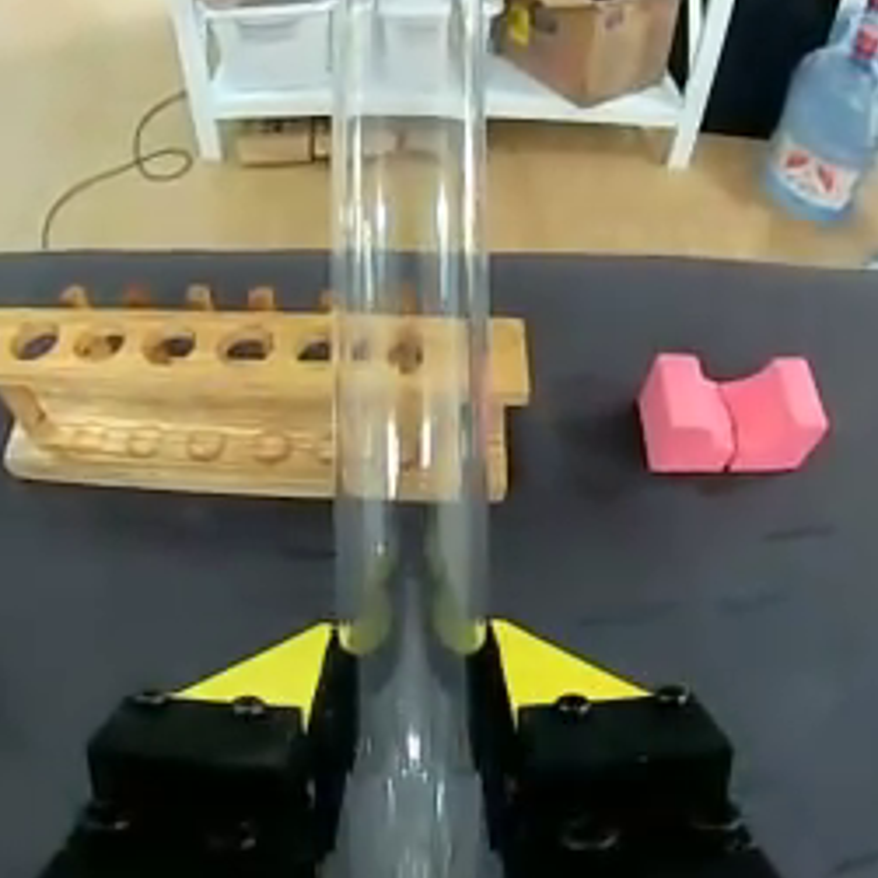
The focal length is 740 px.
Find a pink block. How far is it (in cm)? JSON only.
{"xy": [683, 421], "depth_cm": 31.3}
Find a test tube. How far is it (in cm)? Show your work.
Location: (404, 22)
Edge pixels: (337, 458), (484, 458)
Size in pixels = 484 - 337 = 147 px
Actual size ~ 1.9 cm
Depth = focal length * actual size / size in pixels = 740 * 1.9 / 147 = 9.6 cm
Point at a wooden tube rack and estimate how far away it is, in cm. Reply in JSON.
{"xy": [180, 421], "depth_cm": 32.7}
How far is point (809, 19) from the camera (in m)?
1.49
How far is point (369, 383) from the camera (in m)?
0.10
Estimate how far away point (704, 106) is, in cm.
173.6
